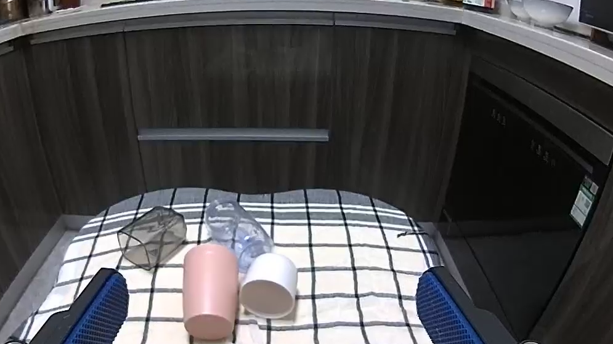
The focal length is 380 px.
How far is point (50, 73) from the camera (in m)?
1.038
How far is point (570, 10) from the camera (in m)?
0.654
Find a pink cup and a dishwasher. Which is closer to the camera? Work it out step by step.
Pink cup: pixel (209, 264), depth ≈ 44.8 cm
Dishwasher: pixel (531, 161), depth ≈ 66.8 cm
Compare the depths: 44.8 < 66.8
Closer: pink cup
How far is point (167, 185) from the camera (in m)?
1.210
